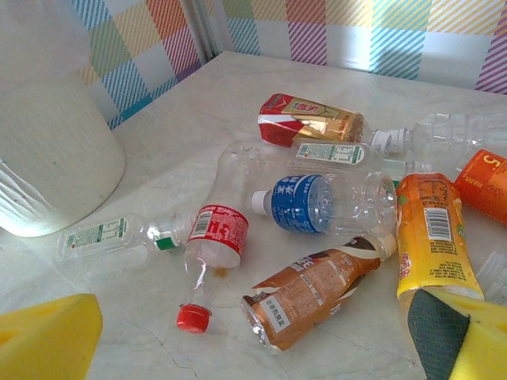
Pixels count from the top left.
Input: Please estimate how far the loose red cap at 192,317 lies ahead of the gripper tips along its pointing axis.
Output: About 13.9cm
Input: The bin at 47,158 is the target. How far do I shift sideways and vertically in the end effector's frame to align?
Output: 26.3cm to the left, 6.5cm down
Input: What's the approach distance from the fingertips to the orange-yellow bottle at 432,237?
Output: About 15.7cm
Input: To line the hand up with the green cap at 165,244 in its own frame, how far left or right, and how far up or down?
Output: 10.3cm to the left, 14.9cm down
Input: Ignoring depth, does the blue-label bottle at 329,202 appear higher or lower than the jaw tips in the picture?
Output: Higher
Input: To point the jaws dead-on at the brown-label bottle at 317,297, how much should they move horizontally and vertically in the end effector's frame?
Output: 5.5cm to the right, 12.5cm down
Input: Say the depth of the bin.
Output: About 39.6cm
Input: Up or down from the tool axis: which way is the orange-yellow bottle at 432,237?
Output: Down
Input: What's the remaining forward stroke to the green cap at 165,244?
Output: About 23.8cm
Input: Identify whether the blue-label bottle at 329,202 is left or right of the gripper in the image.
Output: Right
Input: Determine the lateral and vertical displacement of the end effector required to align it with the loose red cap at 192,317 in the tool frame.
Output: 5.5cm to the left, 16.0cm down
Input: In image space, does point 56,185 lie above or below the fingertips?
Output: Above
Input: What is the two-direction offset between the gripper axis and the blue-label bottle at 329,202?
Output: 7.5cm to the right, 7.3cm down
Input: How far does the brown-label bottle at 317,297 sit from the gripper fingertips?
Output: About 18.8cm
